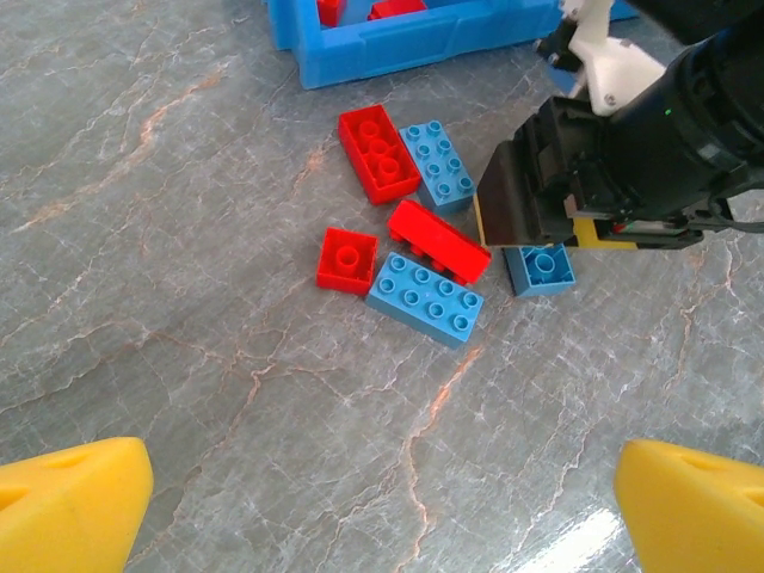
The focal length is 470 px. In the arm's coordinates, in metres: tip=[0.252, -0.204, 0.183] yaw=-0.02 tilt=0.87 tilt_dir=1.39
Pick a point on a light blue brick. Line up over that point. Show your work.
Light blue brick: at (447, 190)
Where the gripper would land: (325, 478)
Gap right in the image ~ 0.072 m
Gap up in the image ~ 0.175 m
Image right, in the arm's axes = (cos(yaw), sin(yaw)) = (cos(-0.02), sin(-0.02)) = (1.000, -0.020)
Image up, in the arm's axes = (-sin(yaw), cos(yaw)) = (0.020, 1.000)
Move = gap right * image right + gap up * image up = 0.072 * (1.000, -0.020) + 0.175 * (0.020, 1.000) = (0.075, 0.174) m
Target = tip + move = (0.252, -0.204) + (0.075, 0.174) = (0.327, -0.030) m
Distance to move = sqrt(0.075**2 + 0.174**2) = 0.189 m
Lined up to begin with (within 0.02 m)? 0.189 >= 0.02, so no
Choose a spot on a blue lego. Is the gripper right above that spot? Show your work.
Blue lego: at (407, 291)
Where the gripper would land: (325, 478)
Gap right in the image ~ 0.042 m
Gap up in the image ~ 0.101 m
Image right, in the arm's axes = (cos(yaw), sin(yaw)) = (cos(-0.02), sin(-0.02)) = (1.000, -0.020)
Image up, in the arm's axes = (-sin(yaw), cos(yaw)) = (0.020, 1.000)
Move = gap right * image right + gap up * image up = 0.042 * (1.000, -0.020) + 0.101 * (0.020, 1.000) = (0.044, 0.100) m
Target = tip + move = (0.252, -0.204) + (0.044, 0.100) = (0.296, -0.104) m
Distance to move = sqrt(0.044**2 + 0.100**2) = 0.109 m
Lined up (within 0.02 m)? 0.109 >= 0.02, so no
